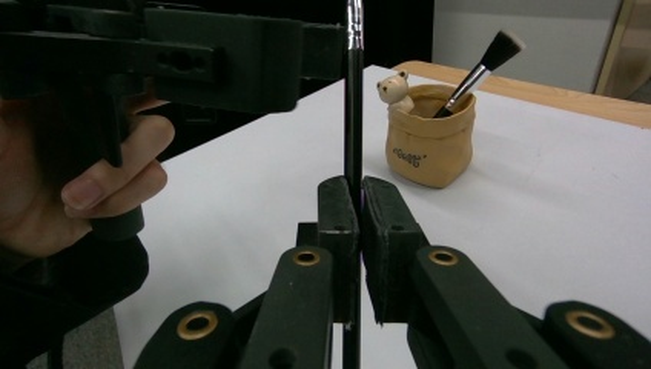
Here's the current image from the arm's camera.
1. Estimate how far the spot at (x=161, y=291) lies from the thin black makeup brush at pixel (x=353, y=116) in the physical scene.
10.7 inches
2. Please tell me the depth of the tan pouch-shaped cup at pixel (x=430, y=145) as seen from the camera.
11.6 inches
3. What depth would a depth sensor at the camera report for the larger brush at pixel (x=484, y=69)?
11.1 inches
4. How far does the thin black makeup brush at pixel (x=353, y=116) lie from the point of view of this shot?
3.5 inches
